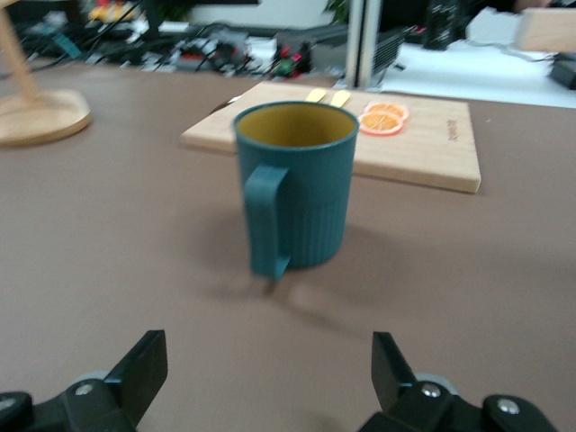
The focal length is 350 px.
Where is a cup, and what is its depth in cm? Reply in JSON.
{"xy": [294, 189], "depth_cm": 20.9}
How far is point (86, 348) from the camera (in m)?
0.201
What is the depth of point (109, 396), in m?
0.101
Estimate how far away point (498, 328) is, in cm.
21.3
